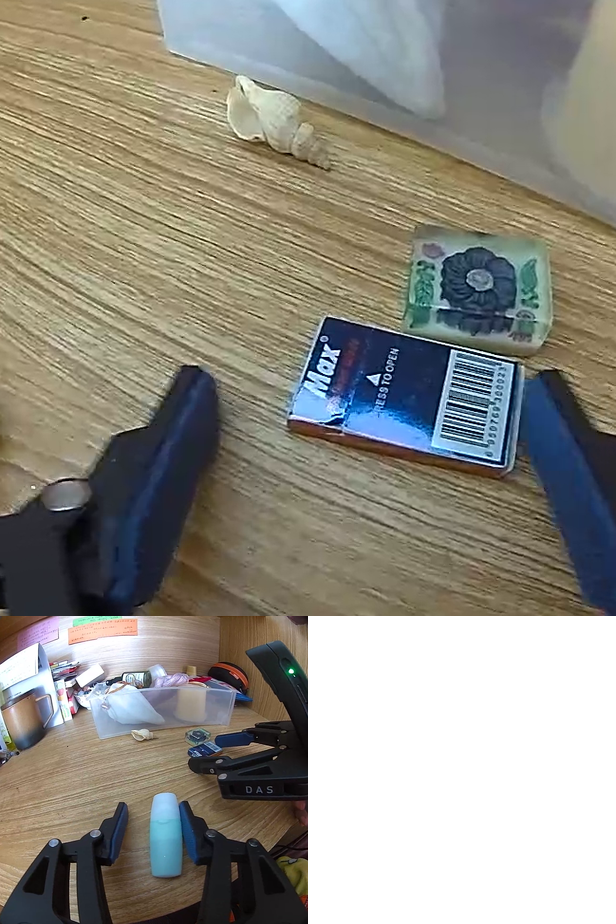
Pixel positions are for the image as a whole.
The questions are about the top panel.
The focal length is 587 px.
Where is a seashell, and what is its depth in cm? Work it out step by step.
Position in the image: (273, 127)
Edges: (272, 148), (291, 94)
Size in the image = √((291 - 272)² + (148 - 94)²) = 57 px
Actual size ≈ 1.8 cm
Distance = focal length · actual size / size in the image = 587 · 1.8 / 57 = 18.5 cm
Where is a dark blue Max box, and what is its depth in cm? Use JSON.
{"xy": [406, 408], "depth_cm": 12.0}
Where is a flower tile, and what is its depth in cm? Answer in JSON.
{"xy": [478, 287], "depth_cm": 13.5}
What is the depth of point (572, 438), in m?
0.091
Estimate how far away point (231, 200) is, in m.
0.166
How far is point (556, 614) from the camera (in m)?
0.096
